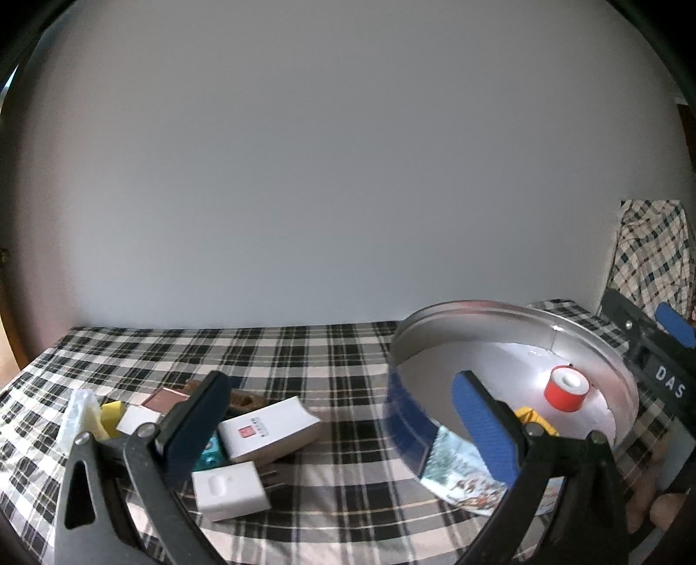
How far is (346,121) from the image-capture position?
0.319 metres

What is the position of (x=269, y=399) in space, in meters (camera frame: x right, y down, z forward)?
(-0.072, 0.104, 0.253)

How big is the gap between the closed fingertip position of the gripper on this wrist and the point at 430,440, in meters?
0.076

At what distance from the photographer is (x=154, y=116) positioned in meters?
0.275

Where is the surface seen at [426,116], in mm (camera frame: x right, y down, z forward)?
(131, -275, 320)

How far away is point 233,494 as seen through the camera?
127mm

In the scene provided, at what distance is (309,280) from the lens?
0.394 metres

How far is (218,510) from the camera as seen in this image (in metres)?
0.116

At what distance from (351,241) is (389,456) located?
0.287 meters

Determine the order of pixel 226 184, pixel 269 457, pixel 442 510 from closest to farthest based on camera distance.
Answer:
pixel 442 510
pixel 269 457
pixel 226 184

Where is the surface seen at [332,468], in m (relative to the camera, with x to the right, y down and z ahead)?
(-0.006, 0.131, 0.176)

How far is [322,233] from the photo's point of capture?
0.373 meters

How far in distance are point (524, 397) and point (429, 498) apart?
6.09 inches

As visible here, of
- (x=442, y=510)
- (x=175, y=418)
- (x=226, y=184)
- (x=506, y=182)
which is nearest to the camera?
(x=175, y=418)

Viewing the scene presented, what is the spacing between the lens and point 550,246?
0.413 meters

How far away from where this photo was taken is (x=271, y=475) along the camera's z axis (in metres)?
0.166

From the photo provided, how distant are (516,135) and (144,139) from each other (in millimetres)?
636

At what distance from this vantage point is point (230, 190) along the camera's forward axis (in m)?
0.339

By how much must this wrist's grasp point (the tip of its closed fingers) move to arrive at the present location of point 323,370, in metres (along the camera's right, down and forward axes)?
(-0.019, 0.050, 0.173)

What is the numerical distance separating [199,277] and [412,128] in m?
0.395

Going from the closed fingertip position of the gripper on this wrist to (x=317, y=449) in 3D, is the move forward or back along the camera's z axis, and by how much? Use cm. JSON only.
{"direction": "forward", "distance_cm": 6.4}

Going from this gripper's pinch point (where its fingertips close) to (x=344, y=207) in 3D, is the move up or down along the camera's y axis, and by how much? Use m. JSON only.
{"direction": "up", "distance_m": 0.162}

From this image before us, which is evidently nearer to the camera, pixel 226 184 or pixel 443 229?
pixel 226 184

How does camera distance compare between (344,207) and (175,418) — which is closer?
(175,418)

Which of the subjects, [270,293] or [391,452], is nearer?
[391,452]

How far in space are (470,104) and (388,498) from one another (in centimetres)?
51.8

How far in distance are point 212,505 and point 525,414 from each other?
22.6 cm
